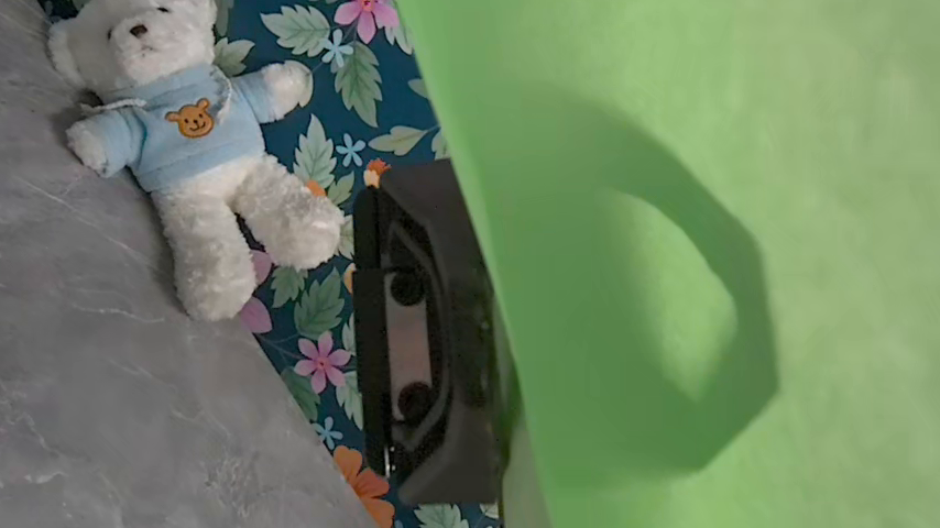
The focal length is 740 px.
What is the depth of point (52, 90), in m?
0.658
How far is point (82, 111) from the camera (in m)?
0.676
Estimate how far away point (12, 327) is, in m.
0.503
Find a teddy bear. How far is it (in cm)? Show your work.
Position in the image: (172, 125)
Endpoints: (137, 179), (299, 63)
Span in the image = √((299 − 137)² + (179 − 63)²) = 199 px
Actual span ≈ 18.1 cm
Distance from the camera = focal length × actual span ÷ span in the image = 740 × 18.1 ÷ 199 = 67.3 cm
